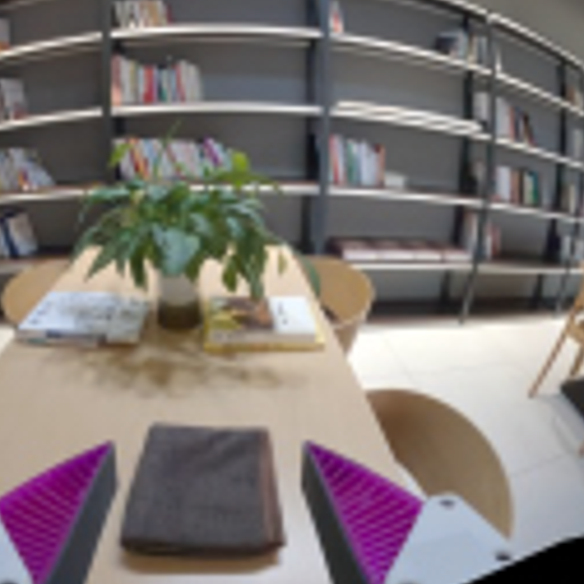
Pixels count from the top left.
1. What's the distance to the spot at pixel (48, 132) from the camera position?
(1) 8.9 meters (2) 1.9 meters (3) 4.1 meters (4) 0.9 meters
(2)
2. In the actual world, the spot at pixel (229, 539) is how far from the spot at pixel (48, 132)?
(1) 9.7 meters (2) 6.0 meters (3) 3.7 meters (4) 2.3 meters
(4)
3. Let me know the depth of the spot at pixel (224, 349).
(1) 0.4 meters (2) 0.8 meters
(2)
4. closer one? the spot at pixel (229, 539) / the spot at pixel (57, 336)
(1) the spot at pixel (57, 336) (2) the spot at pixel (229, 539)
(2)
5. Say the depth of the spot at pixel (400, 95).
(1) 1.0 meters (2) 4.6 meters (3) 0.5 meters (4) 2.1 meters
(4)
6. Is the spot at pixel (428, 229) further away from the camera than the spot at pixel (57, 104)?
(1) No (2) Yes
(2)
